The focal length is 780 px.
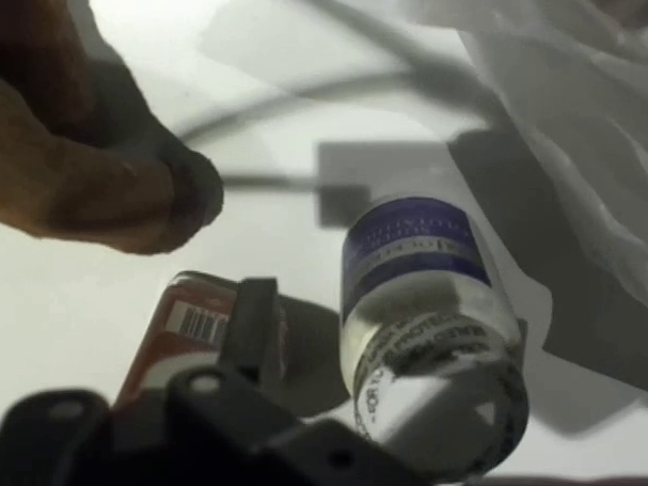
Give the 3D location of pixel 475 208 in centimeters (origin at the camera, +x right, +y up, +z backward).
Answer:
(4.9, 1.1, -25.0)

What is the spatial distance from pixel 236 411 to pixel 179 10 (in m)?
0.149

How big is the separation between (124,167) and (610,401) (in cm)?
18.9

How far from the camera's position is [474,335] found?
0.176 m

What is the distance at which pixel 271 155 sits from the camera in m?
0.243

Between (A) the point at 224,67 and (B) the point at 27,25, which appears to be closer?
(B) the point at 27,25

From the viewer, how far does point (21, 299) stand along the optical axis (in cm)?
26.9

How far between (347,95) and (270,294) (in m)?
0.104

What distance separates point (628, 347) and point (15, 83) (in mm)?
214

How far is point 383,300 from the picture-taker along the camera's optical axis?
19.2 centimetres

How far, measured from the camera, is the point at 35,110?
209 mm

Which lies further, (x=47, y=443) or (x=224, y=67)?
(x=224, y=67)

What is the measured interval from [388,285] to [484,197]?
0.068 metres

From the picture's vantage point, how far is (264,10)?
0.735 ft

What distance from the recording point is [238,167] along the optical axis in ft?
0.804

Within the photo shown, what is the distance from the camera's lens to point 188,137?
0.791 feet

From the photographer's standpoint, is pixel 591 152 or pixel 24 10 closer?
pixel 591 152

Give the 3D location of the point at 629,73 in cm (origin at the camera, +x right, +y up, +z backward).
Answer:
(6.2, 3.4, -15.5)

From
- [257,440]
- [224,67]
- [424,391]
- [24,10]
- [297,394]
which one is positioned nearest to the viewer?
[257,440]

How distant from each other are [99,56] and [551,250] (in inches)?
6.08

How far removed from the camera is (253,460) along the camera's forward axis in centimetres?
9.5

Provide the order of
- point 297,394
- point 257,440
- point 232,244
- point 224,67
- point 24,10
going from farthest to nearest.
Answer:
point 297,394
point 232,244
point 224,67
point 24,10
point 257,440

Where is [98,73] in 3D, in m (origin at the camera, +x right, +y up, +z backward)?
(-0.067, 0.051, -0.232)
